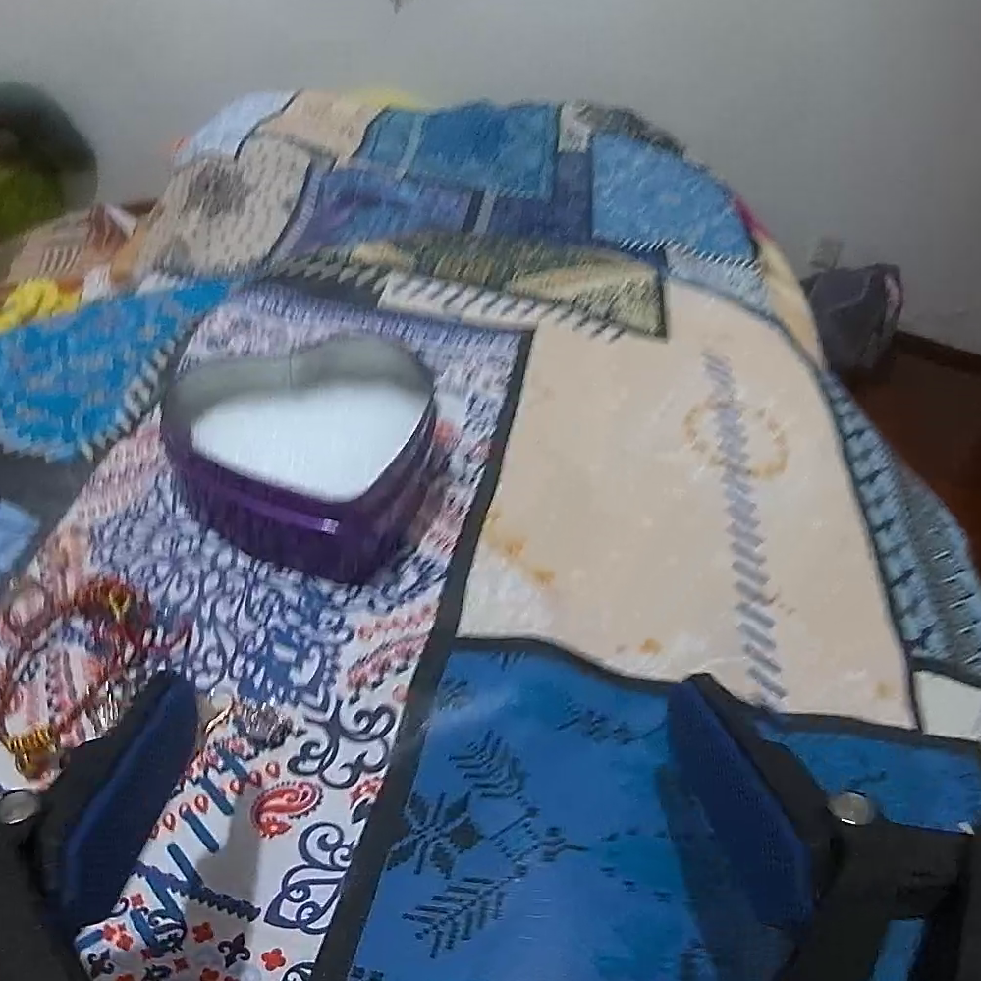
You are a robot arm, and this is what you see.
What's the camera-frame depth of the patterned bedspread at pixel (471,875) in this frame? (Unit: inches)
It's about 4.3 inches away.
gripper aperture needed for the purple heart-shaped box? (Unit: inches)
3.5 inches
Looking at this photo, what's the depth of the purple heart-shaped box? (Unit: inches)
7.0 inches, roughly.
